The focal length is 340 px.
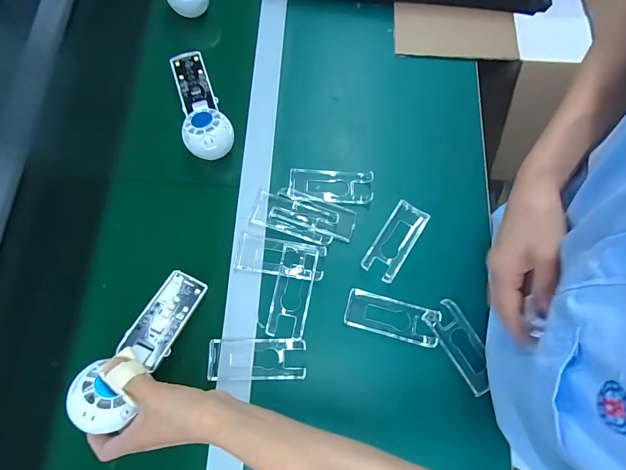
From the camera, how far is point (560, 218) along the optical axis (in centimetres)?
28.2

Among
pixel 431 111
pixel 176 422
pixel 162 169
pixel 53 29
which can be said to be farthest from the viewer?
pixel 53 29

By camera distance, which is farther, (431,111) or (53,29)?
(53,29)

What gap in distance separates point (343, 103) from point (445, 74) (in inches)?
6.47

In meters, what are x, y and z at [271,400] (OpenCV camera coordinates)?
(-0.047, 0.186, 0.388)

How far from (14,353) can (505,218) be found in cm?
58.0

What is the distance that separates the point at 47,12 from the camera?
44.58 inches

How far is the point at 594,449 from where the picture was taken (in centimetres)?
17.2

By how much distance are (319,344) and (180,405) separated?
0.539 ft

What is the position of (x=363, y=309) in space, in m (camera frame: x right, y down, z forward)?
(0.061, 0.091, 0.420)

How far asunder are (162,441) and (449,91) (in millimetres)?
568

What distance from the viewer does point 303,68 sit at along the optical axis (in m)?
0.526

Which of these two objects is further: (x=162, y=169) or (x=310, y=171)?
(x=162, y=169)

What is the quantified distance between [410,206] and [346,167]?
0.100 metres

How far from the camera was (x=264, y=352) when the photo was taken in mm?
403

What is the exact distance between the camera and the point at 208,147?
43.8cm

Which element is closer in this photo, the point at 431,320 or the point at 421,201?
the point at 431,320

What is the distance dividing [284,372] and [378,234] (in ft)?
0.674

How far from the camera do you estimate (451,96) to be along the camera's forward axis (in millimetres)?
522

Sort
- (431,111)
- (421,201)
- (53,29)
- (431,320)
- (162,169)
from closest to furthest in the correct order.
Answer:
(431,320) < (421,201) < (431,111) < (162,169) < (53,29)

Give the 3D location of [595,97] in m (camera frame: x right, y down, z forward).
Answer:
(0.238, -0.116, 0.290)

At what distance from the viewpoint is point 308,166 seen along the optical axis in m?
0.469

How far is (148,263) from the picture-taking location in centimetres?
46.2
